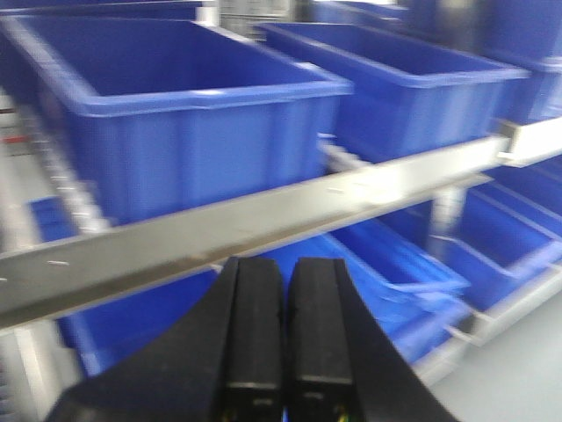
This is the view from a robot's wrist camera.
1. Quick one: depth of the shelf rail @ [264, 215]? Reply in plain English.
It's about 621 mm away.
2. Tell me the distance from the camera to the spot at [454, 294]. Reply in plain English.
It's 970 mm away.
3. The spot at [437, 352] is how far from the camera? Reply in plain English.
Roughly 1087 mm.
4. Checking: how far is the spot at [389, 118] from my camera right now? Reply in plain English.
Looks like 780 mm.
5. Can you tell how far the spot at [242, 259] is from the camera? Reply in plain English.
Looks like 149 mm.
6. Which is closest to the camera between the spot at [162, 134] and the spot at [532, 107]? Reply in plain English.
Pretty sure it's the spot at [162, 134].
